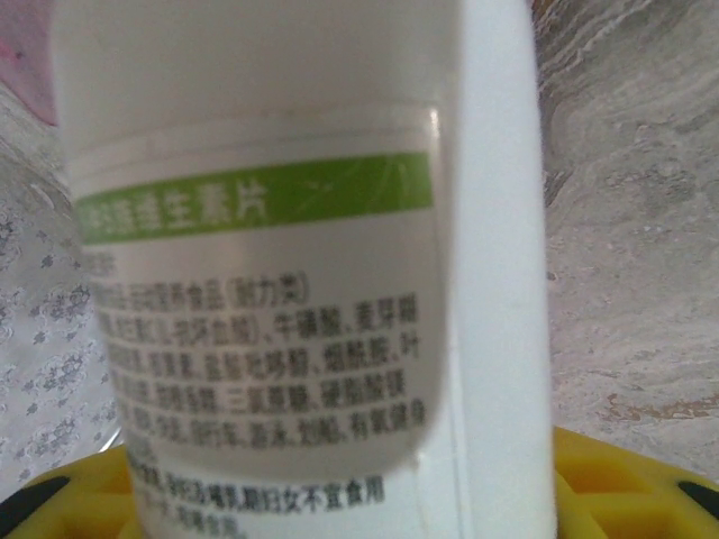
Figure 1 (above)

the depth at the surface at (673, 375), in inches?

Roughly 5.6 inches from the viewpoint.

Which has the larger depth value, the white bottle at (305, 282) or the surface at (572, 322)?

The surface at (572, 322) is the more distant one.

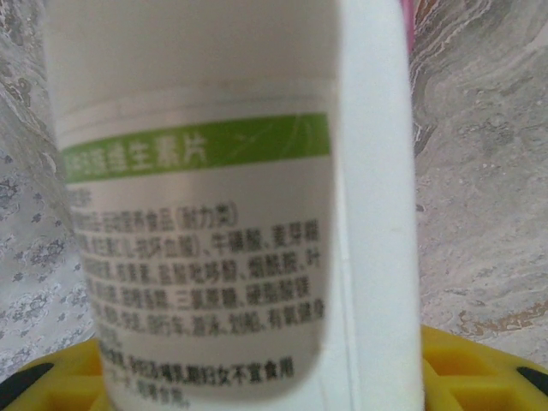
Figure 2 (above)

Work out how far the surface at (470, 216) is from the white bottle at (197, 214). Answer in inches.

Approximately 5.1 inches.

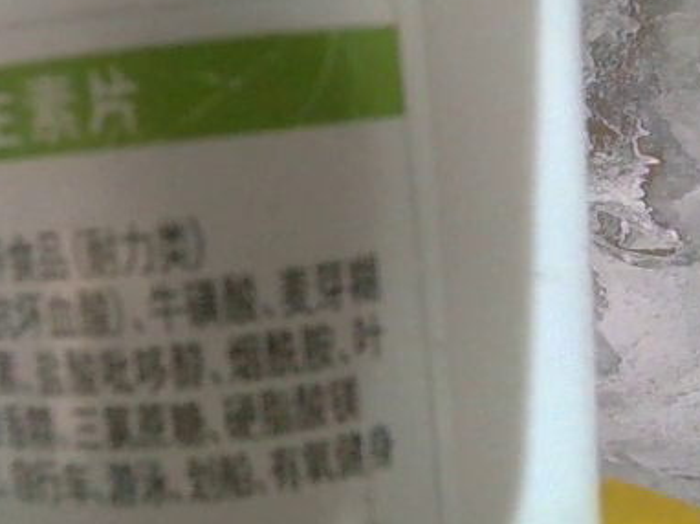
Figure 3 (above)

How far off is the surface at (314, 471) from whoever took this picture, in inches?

1.8 inches or so.

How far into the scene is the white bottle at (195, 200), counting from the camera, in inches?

I'd say 1.6 inches.

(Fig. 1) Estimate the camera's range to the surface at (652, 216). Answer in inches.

Somewhere near 3.9 inches.

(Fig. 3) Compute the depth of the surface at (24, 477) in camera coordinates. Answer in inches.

Depth: 1.8 inches.

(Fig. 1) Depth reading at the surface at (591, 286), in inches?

Roughly 5.0 inches from the viewpoint.

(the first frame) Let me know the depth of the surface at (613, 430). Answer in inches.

Roughly 7.6 inches from the viewpoint.

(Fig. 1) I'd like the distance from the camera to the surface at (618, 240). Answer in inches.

4.3 inches, roughly.

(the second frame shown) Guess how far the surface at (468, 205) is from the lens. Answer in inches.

5.3 inches from the camera.

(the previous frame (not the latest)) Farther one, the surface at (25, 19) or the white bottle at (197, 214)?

I'd go with the surface at (25, 19).

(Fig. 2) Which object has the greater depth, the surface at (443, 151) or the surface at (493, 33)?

The surface at (443, 151), by depth.

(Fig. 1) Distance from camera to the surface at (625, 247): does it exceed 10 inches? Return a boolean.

false

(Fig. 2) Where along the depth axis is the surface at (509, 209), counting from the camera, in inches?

About 5.0 inches.

